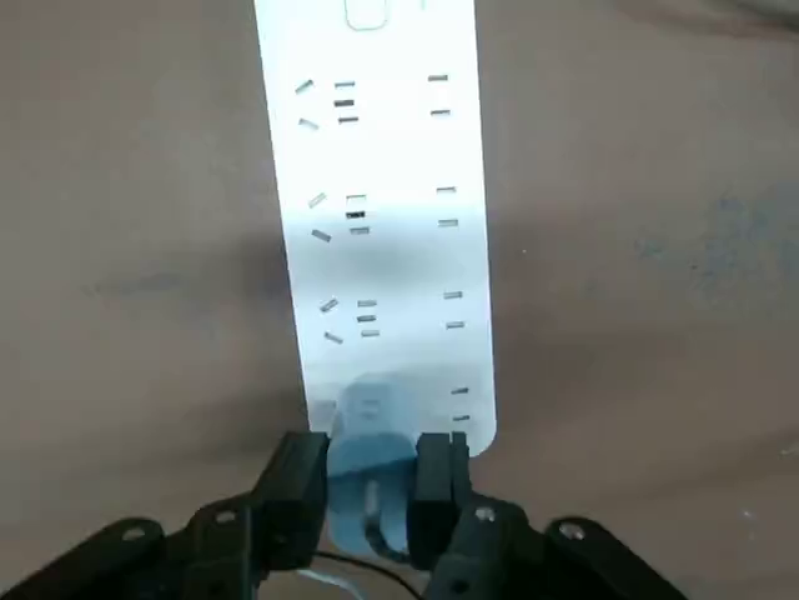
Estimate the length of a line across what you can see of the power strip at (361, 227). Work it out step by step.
True size ≈ 8.0 cm
Opposite edges: (283, 232), (484, 220)
Size in the image = sqrt((484 - 283)^2 + (232 - 220)^2) = 201 px
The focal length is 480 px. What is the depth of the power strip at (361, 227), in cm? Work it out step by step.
Depth = focal length * true size / size in the image = 480 * 8.0 / 201 = 19.1 cm
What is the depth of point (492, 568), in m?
0.086
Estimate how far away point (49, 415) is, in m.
0.216
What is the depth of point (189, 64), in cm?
19.1
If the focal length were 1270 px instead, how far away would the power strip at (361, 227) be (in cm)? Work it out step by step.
Depth = focal length * true size / size in the image = 1270 * 8.0 / 201 = 50.5 cm
